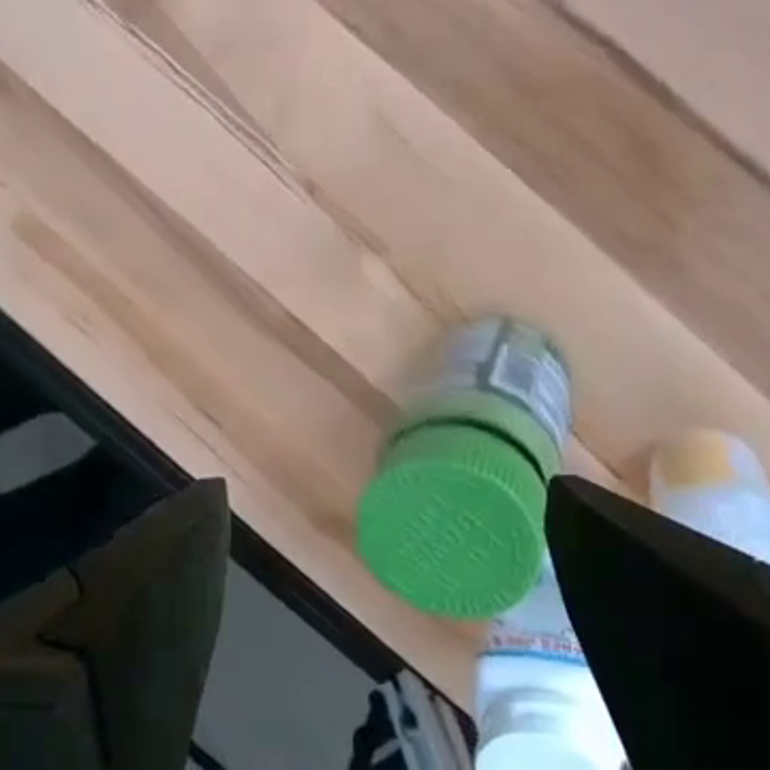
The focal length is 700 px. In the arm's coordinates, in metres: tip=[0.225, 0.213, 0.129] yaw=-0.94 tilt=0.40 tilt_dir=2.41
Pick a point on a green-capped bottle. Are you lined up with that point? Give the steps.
Green-capped bottle: at (458, 514)
Going straight down, the gripper lands at: (530, 275)
Offset right in the image ≈ 0.001 m
Offset up in the image ≈ -0.033 m
Image right, in the arm's axes = (cos(yaw), sin(yaw)) = (cos(-0.94), sin(-0.94)) = (0.590, -0.808)
Image up, in the arm's axes = (-sin(yaw), cos(yaw)) = (0.808, 0.590)
Move = offset right × image right + offset up × image up = 0.001 × (0.590, -0.808) + (-0.033) × (0.808, 0.590) = (-0.026, -0.020) m
Goal = tip + move = (0.225, 0.213) + (-0.026, -0.020) = (0.199, 0.193) m
Distance to move = √((-0.026)² + (-0.020)²) = 0.033 m
Lined up (within 0.02 m)? 0.033 ≥ 0.02, so no
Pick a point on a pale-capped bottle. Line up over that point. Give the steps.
Pale-capped bottle: at (715, 475)
Going straight down, the gripper lands at: (530, 275)
Offset right in the image ≈ 0.064 m
Offset up in the image ≈ -0.052 m
Image right, in the arm's axes = (cos(yaw), sin(yaw)) = (cos(-0.94), sin(-0.94)) = (0.590, -0.808)
Image up, in the arm's axes = (-sin(yaw), cos(yaw)) = (0.808, 0.590)
Move = offset right × image right + offset up × image up = 0.064 × (0.590, -0.808) + (-0.052) × (0.808, 0.590) = (-0.004, -0.082) m
Goal = tip + move = (0.225, 0.213) + (-0.004, -0.082) = (0.221, 0.131) m
Distance to move = √((-0.004)² + (-0.082)²) = 0.082 m
Already lined up (within 0.02 m)? 0.082 ≥ 0.02, so no
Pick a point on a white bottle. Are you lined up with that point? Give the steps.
White bottle: at (544, 674)
Going straight down, the gripper lands at: (530, 275)
Offset right in the image ≈ 0.025 m
Offset up in the image ≈ -0.103 m
Image right, in the arm's axes = (cos(yaw), sin(yaw)) = (cos(-0.94), sin(-0.94)) = (0.590, -0.808)
Image up, in the arm's axes = (-sin(yaw), cos(yaw)) = (0.808, 0.590)
Move = offset right × image right + offset up × image up = 0.025 × (0.590, -0.808) + (-0.103) × (0.808, 0.590) = (-0.068, -0.081) m
Goal = tip + move = (0.225, 0.213) + (-0.068, -0.081) = (0.157, 0.132) m
Distance to move = √((-0.068)² + (-0.081)²) = 0.106 m
Lined up (within 0.02 m)? 0.106 ≥ 0.02, so no
